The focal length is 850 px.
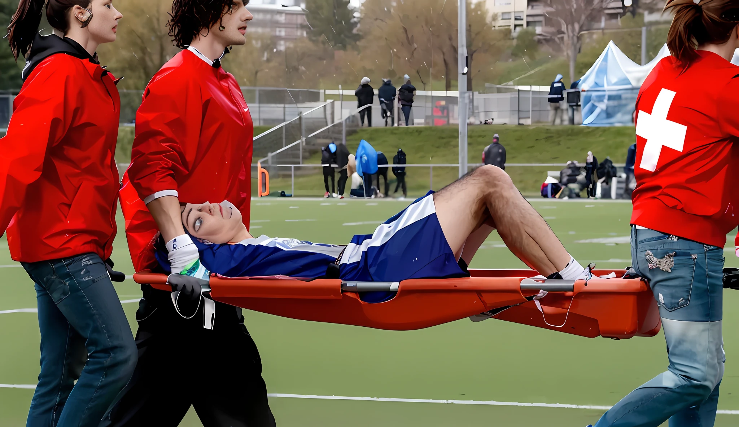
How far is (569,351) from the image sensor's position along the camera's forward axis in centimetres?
622

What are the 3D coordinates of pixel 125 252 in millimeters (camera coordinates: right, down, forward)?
(-3572, 579, 12492)

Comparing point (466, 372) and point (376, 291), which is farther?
point (466, 372)

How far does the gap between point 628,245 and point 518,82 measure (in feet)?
147

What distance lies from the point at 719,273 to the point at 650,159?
20.0 inches

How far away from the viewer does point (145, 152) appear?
3646 mm

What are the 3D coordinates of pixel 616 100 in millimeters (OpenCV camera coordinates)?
(8554, -3911, 29562)

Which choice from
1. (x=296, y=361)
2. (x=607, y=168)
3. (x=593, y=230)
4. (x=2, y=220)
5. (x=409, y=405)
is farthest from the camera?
(x=607, y=168)

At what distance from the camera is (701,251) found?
10.6ft

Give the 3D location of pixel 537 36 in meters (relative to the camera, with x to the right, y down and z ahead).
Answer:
(11.29, -11.88, 57.19)

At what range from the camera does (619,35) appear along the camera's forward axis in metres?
54.8

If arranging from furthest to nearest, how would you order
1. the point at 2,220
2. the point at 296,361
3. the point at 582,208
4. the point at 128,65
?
1. the point at 128,65
2. the point at 582,208
3. the point at 296,361
4. the point at 2,220

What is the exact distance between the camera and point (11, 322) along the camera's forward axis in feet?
24.2

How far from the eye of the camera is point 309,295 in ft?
11.5

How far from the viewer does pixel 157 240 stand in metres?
3.79

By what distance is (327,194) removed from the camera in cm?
2555

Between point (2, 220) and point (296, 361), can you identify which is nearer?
point (2, 220)

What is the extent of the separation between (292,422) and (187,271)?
53.0 inches

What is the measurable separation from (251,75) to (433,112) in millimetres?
24612

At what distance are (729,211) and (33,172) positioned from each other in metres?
2.62

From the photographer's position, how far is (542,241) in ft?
11.8

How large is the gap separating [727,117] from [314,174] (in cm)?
2827

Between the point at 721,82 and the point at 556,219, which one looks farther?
the point at 556,219
